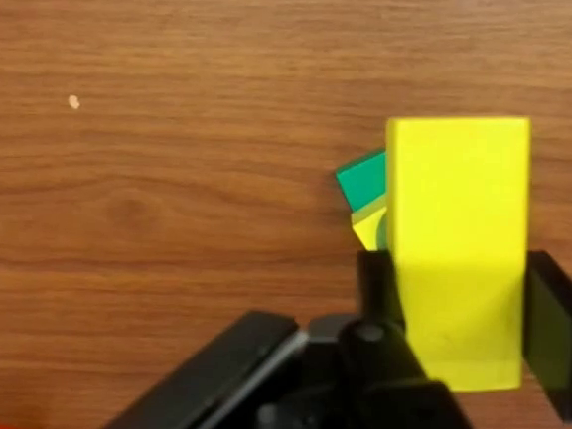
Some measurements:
Q1. Depth to pixel (208, 232), please. Use cm.
A1. Approx. 30.7 cm.

Q2. Depth to pixel (413, 174), please. Use cm.
A2. Approx. 15.8 cm.

Q3. Depth to pixel (287, 301), please. Use cm.
A3. Approx. 30.9 cm.

